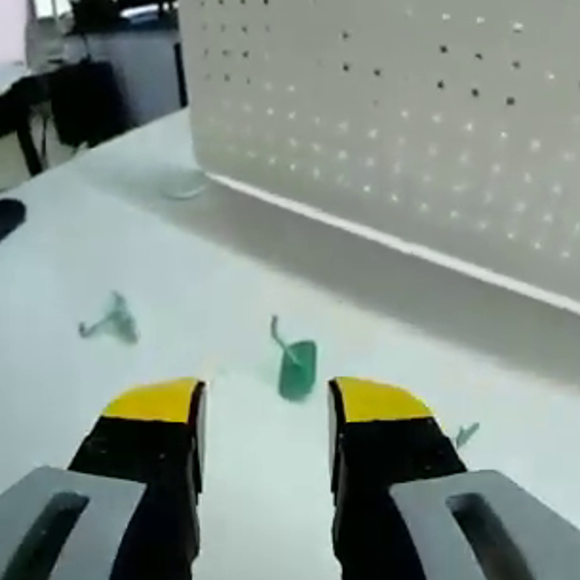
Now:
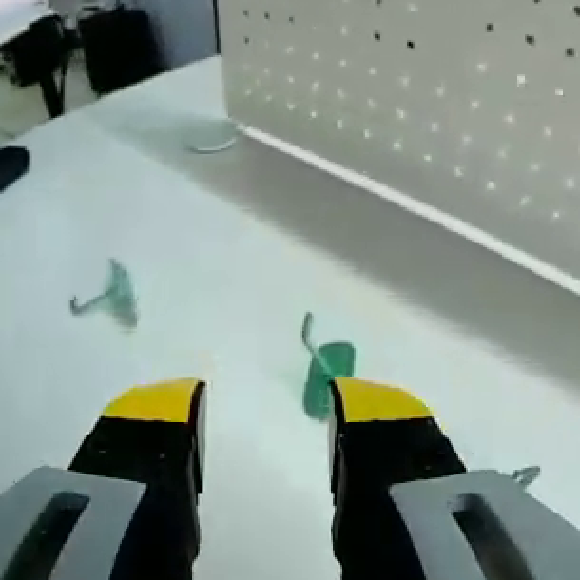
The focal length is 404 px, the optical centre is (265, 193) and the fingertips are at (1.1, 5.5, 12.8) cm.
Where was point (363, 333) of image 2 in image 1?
[328, 336]
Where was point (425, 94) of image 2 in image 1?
[360, 135]
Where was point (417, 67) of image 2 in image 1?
[353, 113]
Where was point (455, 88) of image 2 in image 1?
[385, 128]
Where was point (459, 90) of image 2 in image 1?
[388, 130]
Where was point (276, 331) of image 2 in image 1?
[257, 341]
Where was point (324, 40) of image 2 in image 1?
[276, 97]
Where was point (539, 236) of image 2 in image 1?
[470, 245]
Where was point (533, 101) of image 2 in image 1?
[451, 134]
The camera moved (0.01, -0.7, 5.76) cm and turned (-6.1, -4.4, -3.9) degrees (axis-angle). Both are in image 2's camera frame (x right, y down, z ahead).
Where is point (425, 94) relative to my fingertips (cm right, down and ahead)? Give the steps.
Same point in image 1: (360, 135)
Lens distortion: too large to triangulate
Depth ≈ 25.1 cm
Right of the camera ≈ 10.7 cm
Down from the camera ≈ -6.7 cm
From the fingertips = (right, down, depth) - fingertips = (10.7, -6.7, 25.1) - (1.1, 5.5, 12.8) = (9.6, -12.2, 12.3) cm
Would closing now pinch that exact spot? no
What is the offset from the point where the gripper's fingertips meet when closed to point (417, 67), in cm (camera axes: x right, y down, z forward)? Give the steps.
Same point in image 1: (353, 113)
Lens distortion: too large to triangulate
Depth ≈ 24.5 cm
Right of the camera ≈ 10.0 cm
Down from the camera ≈ -8.4 cm
From the fingertips = (right, down, depth) - fingertips = (10.0, -8.4, 24.5) - (1.1, 5.5, 12.8) = (8.9, -13.9, 11.7) cm
Would closing now pinch that exact spot? no
